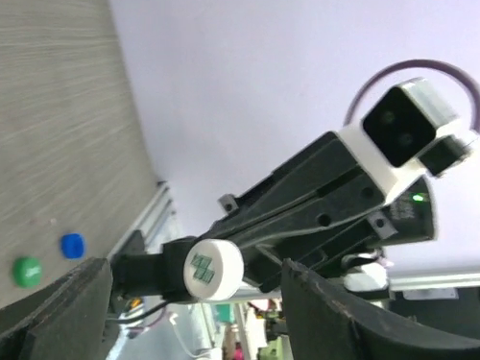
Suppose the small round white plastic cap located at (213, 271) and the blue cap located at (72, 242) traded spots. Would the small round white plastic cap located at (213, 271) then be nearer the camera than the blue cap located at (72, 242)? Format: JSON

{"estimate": "no"}

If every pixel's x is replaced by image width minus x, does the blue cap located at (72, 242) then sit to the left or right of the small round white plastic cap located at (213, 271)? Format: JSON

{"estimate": "right"}

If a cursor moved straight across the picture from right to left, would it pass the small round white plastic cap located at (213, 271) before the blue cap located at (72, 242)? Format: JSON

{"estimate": "yes"}

